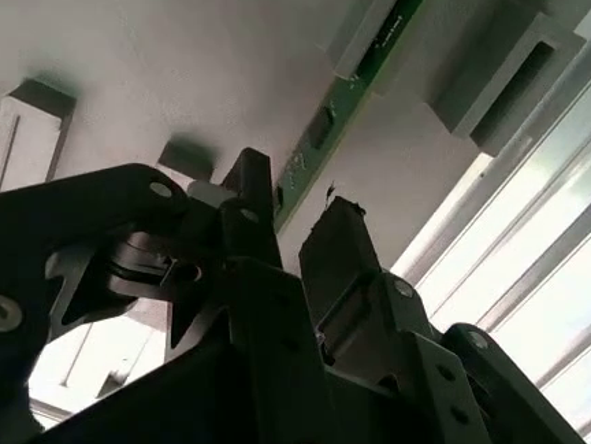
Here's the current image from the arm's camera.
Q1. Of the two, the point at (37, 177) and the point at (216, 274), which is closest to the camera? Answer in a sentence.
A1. Of the point at (37, 177) and the point at (216, 274), the camera is closer to the point at (216, 274).

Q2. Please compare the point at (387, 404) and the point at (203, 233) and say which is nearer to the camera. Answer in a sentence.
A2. Weighing the point at (387, 404) against the point at (203, 233) for camera distance, the nearer is the point at (387, 404).

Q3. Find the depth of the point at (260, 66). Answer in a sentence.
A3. From where the picture was taken, the point at (260, 66) is about 15.8 cm away.

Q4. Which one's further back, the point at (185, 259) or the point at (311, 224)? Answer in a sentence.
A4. In terms of distance to the camera, between the point at (185, 259) and the point at (311, 224) the larger belongs to the point at (311, 224).

